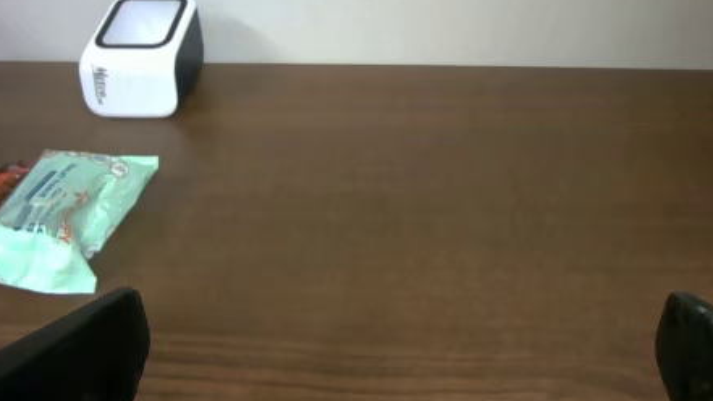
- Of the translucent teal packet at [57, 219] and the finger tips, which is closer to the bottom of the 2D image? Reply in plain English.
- The finger tips are closer to the bottom edge than the translucent teal packet at [57, 219].
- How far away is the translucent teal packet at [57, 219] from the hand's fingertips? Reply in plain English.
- The gap between the jaw tips and the translucent teal packet at [57, 219] is about 303 millimetres.
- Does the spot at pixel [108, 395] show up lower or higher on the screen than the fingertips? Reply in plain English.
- In the image, the spot at pixel [108, 395] appears lower than the fingertips.
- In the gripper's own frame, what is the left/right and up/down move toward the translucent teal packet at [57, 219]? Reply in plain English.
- The alignment correction needed for the translucent teal packet at [57, 219] in the gripper's frame is 208 millimetres left and 111 millimetres down.
